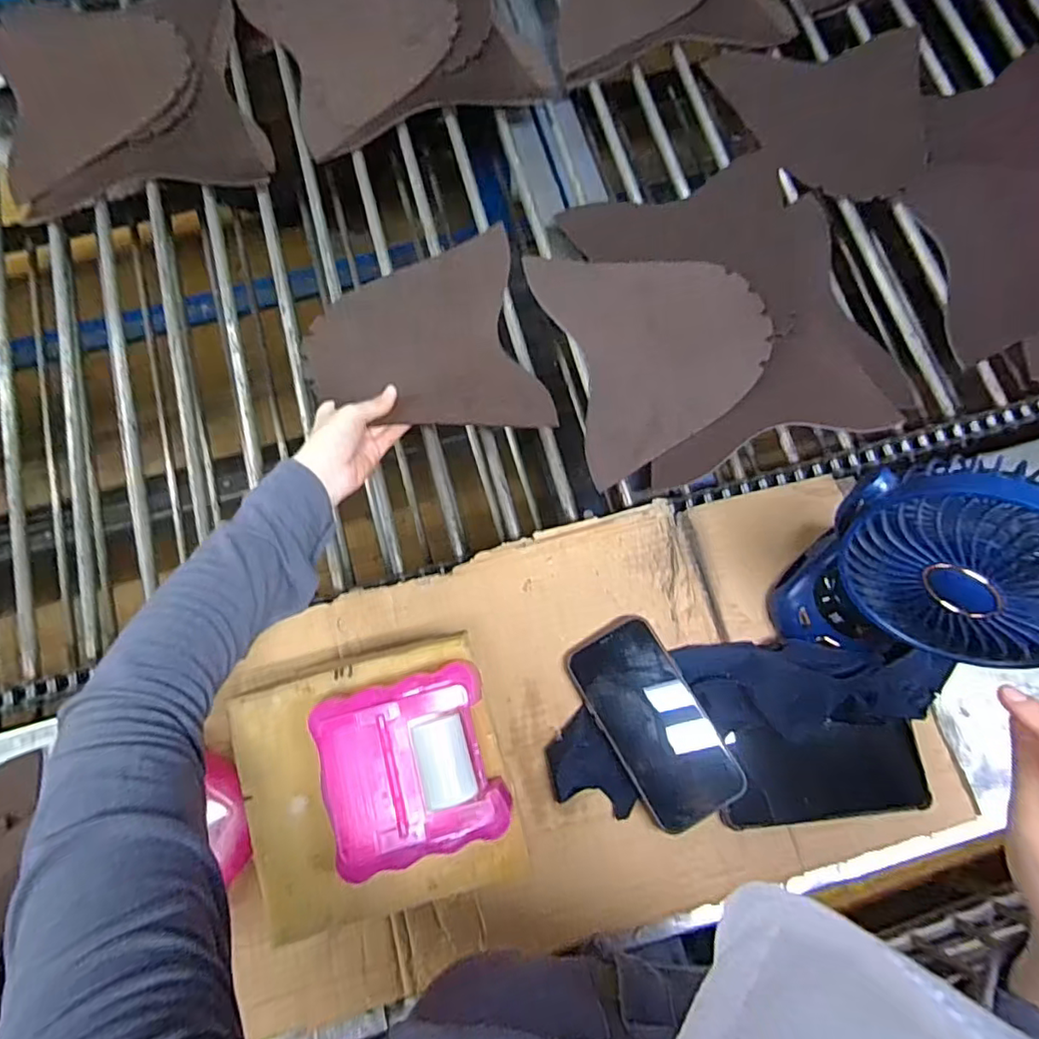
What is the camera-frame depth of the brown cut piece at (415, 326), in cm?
58.0
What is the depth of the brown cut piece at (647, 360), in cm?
59.6
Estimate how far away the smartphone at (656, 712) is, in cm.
48.8
